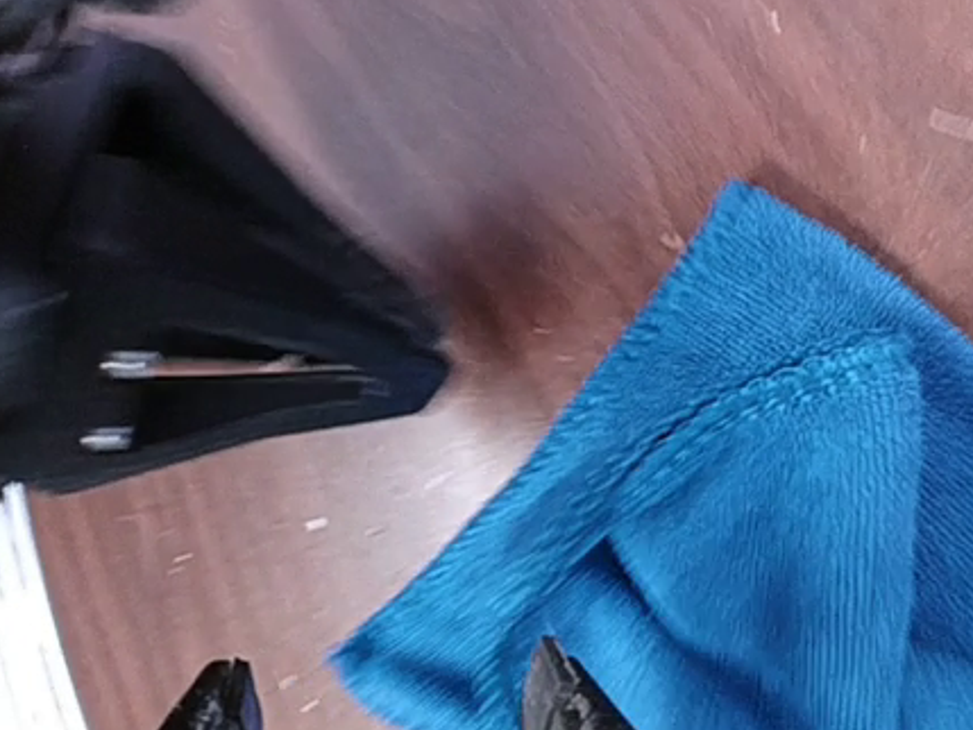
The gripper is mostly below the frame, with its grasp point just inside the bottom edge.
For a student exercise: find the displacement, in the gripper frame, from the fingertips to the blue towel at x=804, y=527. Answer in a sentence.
The fingertips need to go 68 mm right, 7 mm up and 21 mm forward.

